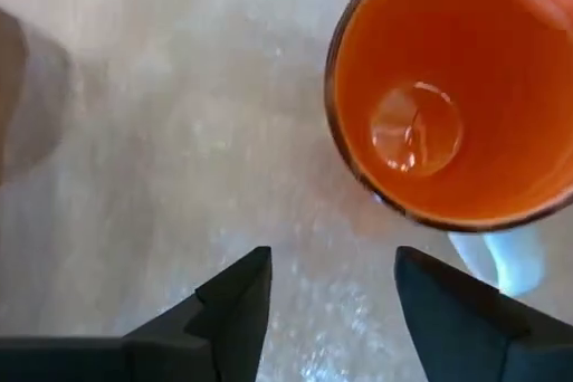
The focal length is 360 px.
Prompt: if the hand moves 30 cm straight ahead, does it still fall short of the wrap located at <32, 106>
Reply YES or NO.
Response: NO

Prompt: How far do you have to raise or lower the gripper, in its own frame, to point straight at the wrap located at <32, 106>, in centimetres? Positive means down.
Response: -3.2

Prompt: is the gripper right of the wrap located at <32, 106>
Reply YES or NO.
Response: YES

